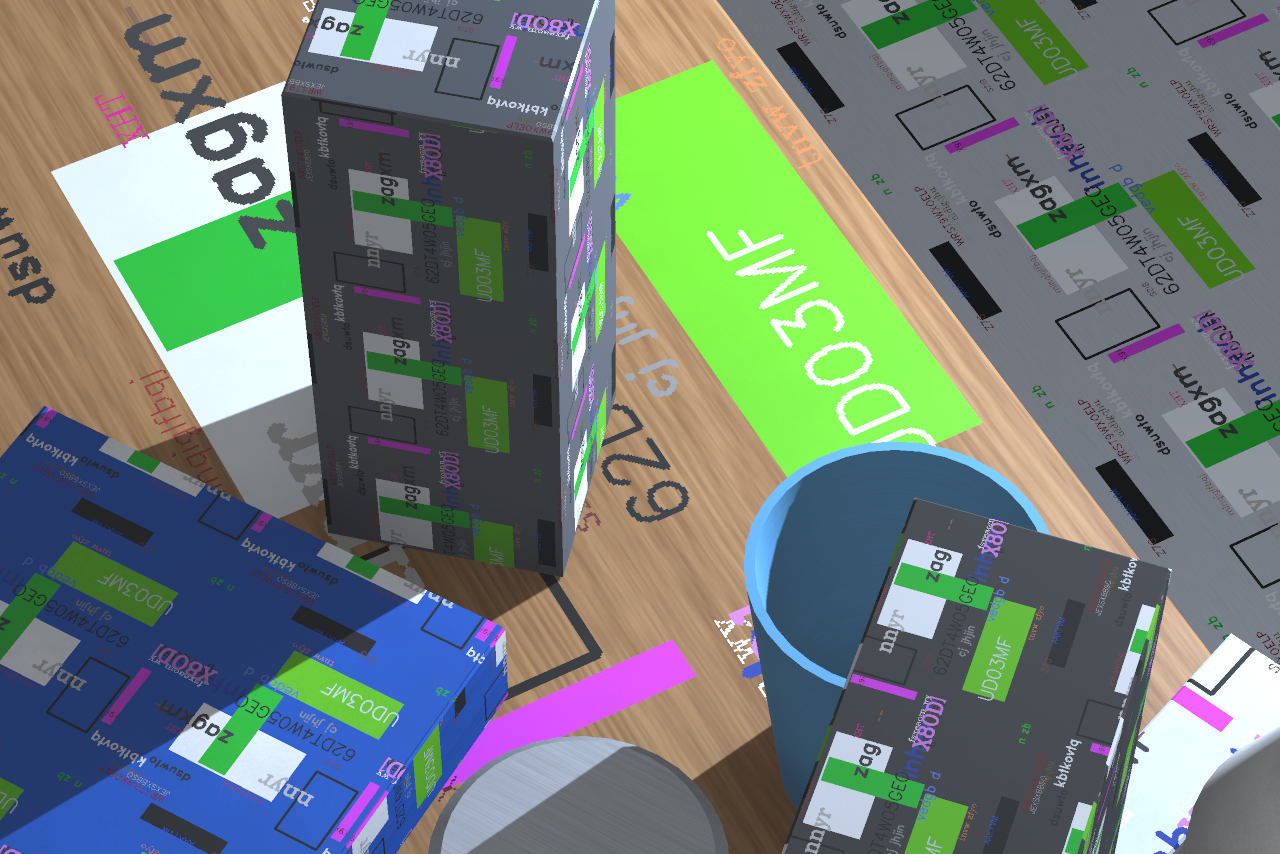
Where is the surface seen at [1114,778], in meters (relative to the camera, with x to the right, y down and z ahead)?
(0.113, 0.084, 0.903)

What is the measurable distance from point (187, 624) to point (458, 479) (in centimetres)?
9.2

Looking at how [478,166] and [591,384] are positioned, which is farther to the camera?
[591,384]

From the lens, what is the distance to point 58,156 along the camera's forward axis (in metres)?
1.261

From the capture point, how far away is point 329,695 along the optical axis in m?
1.090

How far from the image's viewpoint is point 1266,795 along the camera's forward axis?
85.8cm

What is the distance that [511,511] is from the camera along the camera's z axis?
1136 millimetres

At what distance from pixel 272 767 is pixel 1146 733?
24.6 cm

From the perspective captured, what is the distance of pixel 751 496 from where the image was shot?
46.36 inches

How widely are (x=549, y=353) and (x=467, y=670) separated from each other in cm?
9.8

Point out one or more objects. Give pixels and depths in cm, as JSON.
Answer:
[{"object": "box", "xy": [458, 267], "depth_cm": 104.9}]

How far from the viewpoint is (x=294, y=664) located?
3.598 feet

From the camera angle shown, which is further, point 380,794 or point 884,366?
point 884,366

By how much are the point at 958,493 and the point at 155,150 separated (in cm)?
33.6

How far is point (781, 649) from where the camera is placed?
3.356 ft

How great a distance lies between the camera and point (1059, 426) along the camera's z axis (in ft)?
7.503

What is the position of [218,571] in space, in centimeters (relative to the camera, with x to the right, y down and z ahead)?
(-12.4, 4.3, 111.6)

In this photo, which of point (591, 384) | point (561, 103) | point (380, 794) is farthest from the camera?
point (591, 384)
